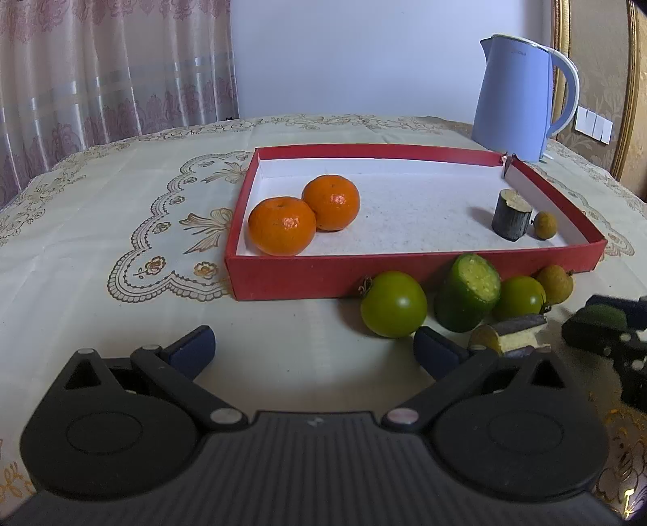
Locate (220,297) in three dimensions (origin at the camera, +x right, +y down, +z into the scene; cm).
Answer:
(-5.8, 2.5, 17.9)

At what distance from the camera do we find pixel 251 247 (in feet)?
0.672

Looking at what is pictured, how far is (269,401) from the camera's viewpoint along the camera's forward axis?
12.7 cm

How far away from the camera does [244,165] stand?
0.350 m

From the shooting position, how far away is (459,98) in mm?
940

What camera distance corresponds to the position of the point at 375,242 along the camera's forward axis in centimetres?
22.1

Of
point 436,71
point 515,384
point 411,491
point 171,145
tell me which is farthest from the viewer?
point 436,71

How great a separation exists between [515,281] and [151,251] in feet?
0.843

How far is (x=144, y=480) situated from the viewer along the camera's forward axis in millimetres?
36

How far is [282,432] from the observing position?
0.055 metres

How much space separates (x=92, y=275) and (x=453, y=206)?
0.326 meters

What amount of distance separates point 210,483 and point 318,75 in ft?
4.047

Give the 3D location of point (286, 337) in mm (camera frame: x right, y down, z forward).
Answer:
(-16, 43, 156)

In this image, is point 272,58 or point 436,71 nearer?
point 436,71

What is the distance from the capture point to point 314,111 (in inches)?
43.94

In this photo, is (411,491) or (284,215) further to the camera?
(284,215)

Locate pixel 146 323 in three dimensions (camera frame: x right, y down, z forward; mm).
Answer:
(-102, 41, 160)

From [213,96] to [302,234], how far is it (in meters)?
1.197

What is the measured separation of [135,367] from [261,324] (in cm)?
8.8

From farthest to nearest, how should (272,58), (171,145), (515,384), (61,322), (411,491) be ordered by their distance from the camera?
1. (272,58)
2. (171,145)
3. (61,322)
4. (515,384)
5. (411,491)

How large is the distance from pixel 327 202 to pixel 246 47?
1183 mm

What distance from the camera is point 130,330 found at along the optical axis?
0.507 feet

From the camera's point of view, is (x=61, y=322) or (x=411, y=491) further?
(x=61, y=322)
